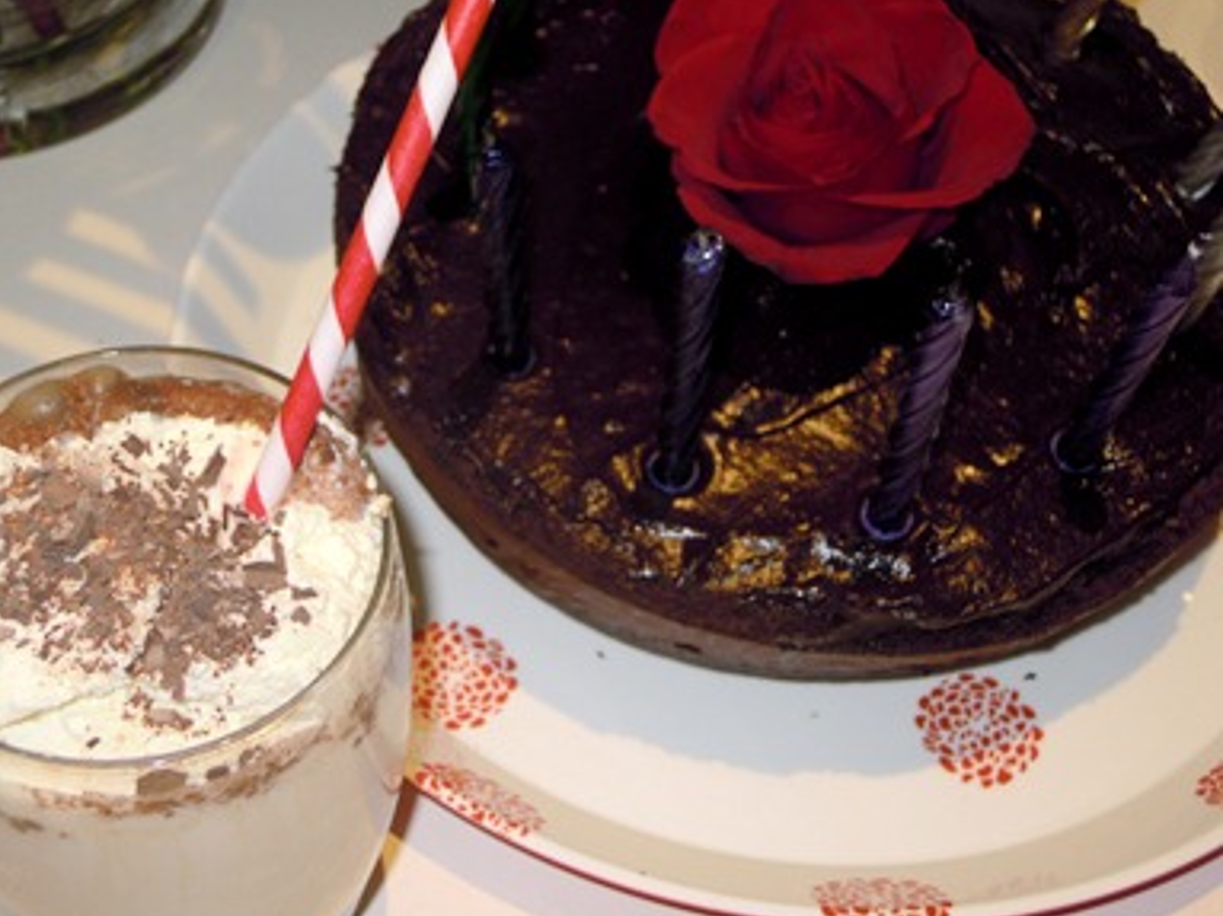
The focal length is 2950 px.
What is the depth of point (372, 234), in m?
0.42
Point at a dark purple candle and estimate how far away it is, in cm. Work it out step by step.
Position in the image: (688, 368)
Edge pixels: (672, 493), (704, 231)
Apparent size = sqrt((704 - 672)**2 + (493 - 231)**2) = 264 px
True size ~ 4.2 cm
Depth = focal length * true size / apparent size = 2950 * 4.2 / 264 = 46.9 cm
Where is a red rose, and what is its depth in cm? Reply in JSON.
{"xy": [825, 103], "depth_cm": 47.4}
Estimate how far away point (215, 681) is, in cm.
41.5
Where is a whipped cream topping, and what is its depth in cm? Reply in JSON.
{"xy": [129, 585], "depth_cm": 42.4}
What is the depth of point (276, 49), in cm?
61.1
